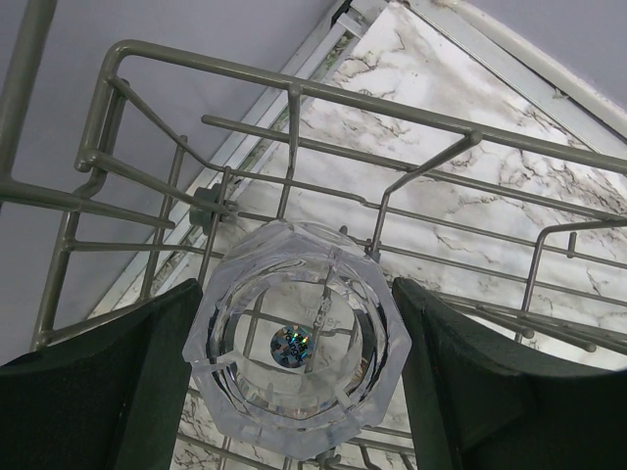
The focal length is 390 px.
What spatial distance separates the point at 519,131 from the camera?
11.84 inches

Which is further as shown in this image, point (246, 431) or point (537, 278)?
point (537, 278)

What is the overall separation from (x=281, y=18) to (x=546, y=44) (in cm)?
20.9

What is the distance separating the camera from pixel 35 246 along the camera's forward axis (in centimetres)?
18.4

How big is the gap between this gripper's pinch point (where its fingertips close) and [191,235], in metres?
0.166

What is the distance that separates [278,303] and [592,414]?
0.797ft

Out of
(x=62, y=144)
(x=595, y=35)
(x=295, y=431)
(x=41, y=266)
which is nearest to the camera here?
(x=295, y=431)

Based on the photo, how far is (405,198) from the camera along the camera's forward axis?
293mm

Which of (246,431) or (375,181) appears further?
(375,181)

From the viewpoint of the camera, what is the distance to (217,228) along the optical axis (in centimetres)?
28.2

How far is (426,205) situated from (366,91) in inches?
3.89

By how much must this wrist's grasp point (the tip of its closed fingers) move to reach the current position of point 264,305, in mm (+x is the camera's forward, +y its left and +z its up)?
(118, 30, -27)

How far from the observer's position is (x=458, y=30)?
313 millimetres

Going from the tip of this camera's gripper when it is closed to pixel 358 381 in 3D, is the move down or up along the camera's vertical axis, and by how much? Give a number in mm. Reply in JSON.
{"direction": "down", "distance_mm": 20}

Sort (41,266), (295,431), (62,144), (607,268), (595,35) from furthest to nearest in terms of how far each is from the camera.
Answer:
(607,268) > (595,35) > (41,266) > (62,144) > (295,431)

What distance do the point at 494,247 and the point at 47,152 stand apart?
0.939 ft

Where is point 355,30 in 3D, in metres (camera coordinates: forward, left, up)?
(0.310, -0.031, 0.170)

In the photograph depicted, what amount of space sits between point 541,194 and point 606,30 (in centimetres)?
11.8

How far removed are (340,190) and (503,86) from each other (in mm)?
155

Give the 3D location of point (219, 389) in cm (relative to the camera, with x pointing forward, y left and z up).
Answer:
(10.5, 2.7, -4.1)

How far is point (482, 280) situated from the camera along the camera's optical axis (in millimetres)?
292

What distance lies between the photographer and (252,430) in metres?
0.104

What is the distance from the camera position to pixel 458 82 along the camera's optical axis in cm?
29.9

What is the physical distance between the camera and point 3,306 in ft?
0.622

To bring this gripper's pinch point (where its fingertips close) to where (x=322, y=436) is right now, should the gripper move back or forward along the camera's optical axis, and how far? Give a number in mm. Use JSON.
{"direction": "back", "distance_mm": 46}

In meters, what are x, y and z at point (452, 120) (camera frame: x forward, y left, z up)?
(0.126, -0.044, 0.039)

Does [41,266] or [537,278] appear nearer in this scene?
[41,266]
